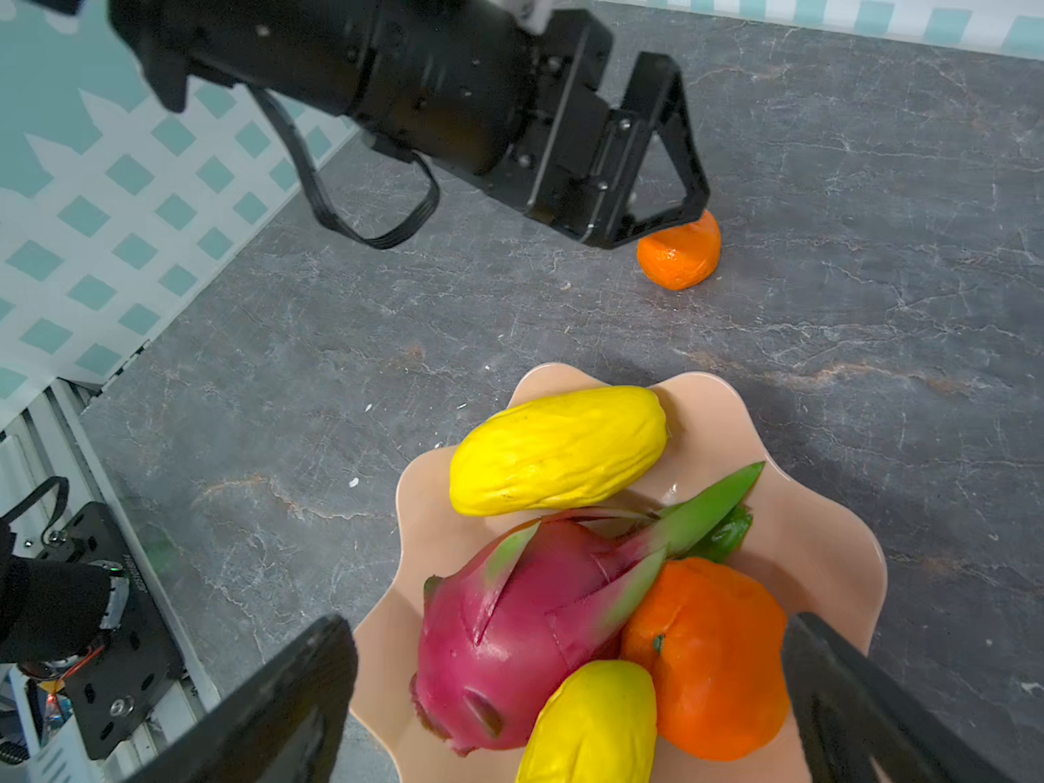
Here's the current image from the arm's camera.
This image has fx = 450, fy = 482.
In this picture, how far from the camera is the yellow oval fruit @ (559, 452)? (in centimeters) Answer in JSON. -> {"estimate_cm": 22.9}
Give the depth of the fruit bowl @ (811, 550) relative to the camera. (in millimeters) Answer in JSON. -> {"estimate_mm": 213}
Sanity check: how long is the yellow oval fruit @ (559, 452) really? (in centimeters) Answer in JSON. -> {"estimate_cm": 11.6}
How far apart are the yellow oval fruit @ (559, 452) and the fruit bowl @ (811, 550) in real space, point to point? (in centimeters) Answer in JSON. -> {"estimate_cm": 12.7}
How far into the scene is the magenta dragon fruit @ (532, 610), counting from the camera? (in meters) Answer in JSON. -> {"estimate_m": 0.192}
